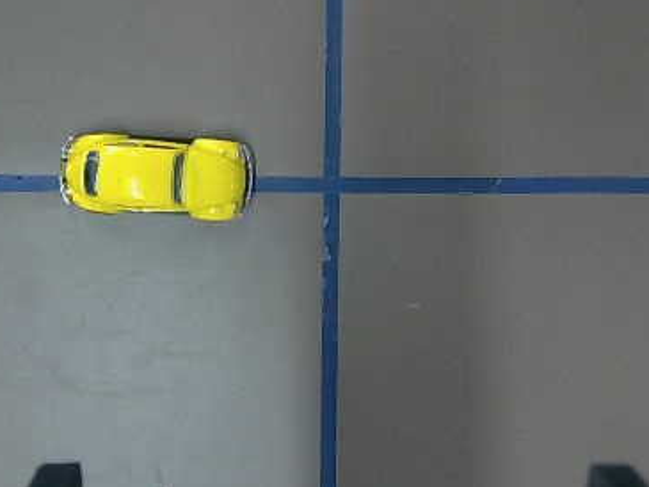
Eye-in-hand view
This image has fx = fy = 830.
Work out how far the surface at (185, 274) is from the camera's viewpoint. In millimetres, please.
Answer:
505
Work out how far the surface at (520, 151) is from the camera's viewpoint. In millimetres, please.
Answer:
506
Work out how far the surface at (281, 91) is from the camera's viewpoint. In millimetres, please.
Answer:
490
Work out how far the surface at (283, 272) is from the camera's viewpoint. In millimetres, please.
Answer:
509
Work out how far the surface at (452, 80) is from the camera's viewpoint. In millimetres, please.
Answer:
495
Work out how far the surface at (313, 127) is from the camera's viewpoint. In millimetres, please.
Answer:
495
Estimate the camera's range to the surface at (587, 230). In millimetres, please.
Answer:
517
